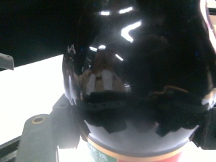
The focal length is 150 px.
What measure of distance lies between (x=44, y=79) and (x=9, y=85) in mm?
81

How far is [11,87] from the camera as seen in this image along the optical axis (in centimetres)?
36.7

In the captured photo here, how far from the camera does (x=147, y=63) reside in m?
0.052

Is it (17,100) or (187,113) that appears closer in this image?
(187,113)

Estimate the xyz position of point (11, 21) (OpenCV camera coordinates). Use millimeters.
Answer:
(-407, -251, 647)

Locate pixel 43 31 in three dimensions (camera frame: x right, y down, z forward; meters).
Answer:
(-0.306, -0.231, 0.712)

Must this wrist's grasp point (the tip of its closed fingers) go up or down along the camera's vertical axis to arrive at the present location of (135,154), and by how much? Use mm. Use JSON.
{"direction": "down", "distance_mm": 29}

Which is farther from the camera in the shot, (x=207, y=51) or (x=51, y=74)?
(x=51, y=74)

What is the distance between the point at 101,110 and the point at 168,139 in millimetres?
34

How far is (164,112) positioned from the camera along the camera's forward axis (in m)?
0.058

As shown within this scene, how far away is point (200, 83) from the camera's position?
5.5 cm

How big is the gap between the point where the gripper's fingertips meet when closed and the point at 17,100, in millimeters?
296

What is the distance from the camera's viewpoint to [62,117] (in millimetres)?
74

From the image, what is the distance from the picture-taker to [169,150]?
0.071 metres

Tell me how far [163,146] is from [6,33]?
781mm

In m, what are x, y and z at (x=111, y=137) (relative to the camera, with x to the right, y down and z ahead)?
(0.002, 0.026, 0.067)

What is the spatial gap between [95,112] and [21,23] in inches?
29.69

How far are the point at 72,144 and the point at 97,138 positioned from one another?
0.020 metres

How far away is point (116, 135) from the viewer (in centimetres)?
6.5

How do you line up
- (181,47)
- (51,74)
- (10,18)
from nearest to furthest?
(181,47)
(51,74)
(10,18)

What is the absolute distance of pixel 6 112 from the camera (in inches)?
11.48

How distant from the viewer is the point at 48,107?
29.7 centimetres

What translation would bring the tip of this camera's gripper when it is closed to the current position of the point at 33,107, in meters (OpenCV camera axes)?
(-0.163, 0.046, 0.188)

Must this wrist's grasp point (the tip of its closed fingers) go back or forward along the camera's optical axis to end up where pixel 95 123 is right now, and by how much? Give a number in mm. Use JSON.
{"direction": "back", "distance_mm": 46}

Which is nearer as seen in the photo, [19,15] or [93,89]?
[93,89]

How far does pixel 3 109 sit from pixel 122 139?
1.040 ft

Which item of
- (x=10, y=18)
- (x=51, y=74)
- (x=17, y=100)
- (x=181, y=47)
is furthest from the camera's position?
(x=10, y=18)
